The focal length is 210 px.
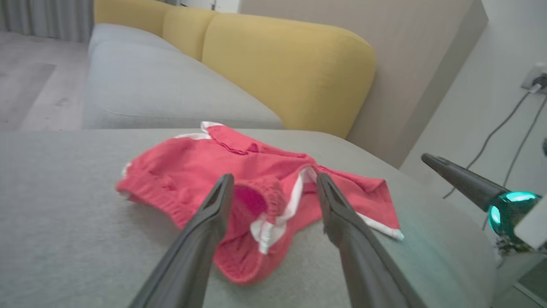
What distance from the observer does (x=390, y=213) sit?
11.62 inches

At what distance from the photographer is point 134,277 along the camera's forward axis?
143 mm

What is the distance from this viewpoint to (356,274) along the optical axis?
2.40 inches

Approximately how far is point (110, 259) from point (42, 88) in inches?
65.18

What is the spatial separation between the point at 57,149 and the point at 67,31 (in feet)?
11.09

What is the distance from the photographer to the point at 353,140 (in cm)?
93.5

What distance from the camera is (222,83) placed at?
0.86m

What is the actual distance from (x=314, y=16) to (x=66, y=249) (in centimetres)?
128.5

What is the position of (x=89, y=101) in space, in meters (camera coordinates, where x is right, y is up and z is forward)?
(-0.448, 0.151, 0.492)

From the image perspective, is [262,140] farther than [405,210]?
Yes

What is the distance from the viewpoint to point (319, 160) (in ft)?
1.39

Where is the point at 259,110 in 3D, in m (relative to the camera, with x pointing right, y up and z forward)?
(-0.049, 0.183, 0.721)

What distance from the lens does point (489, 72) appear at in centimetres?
75.0

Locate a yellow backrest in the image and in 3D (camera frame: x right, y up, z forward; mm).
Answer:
(290, 68), at (64, 358, 782)

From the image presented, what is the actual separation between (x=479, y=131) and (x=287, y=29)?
864mm

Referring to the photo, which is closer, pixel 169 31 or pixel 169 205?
pixel 169 205

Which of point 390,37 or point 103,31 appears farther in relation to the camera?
point 103,31

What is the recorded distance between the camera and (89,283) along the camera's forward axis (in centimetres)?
13.0
